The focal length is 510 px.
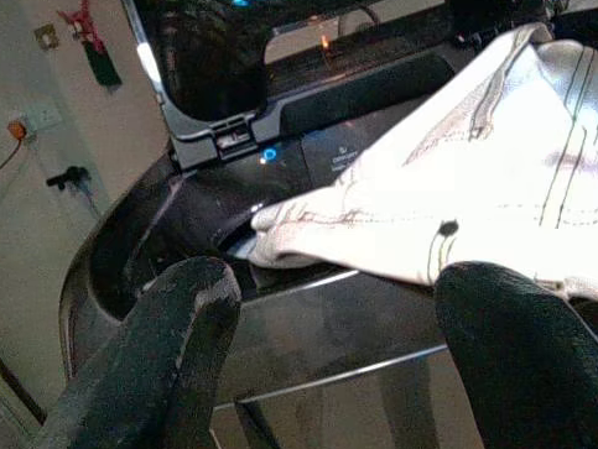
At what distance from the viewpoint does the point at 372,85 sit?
0.582 m

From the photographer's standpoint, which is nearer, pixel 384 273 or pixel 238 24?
pixel 384 273

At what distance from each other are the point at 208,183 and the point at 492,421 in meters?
0.484

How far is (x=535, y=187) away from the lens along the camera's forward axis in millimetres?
185

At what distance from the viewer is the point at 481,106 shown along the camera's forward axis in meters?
0.231

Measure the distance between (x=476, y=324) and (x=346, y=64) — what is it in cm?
54.0

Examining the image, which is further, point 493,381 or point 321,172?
point 321,172

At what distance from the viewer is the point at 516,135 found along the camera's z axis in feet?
0.671

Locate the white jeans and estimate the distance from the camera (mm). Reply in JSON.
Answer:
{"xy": [519, 203], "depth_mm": 185}

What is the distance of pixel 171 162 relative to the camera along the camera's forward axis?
552 mm

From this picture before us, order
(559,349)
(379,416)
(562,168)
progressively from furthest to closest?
1. (379,416)
2. (562,168)
3. (559,349)

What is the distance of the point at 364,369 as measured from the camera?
237mm

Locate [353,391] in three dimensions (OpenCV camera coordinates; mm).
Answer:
(26, 81, 242)

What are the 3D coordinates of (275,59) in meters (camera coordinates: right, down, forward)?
(-0.029, -0.199, 0.609)

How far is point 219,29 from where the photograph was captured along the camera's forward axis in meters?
0.546

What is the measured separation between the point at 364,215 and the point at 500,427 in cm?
16.2

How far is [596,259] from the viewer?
16.2 centimetres

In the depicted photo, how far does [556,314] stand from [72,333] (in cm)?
24.9
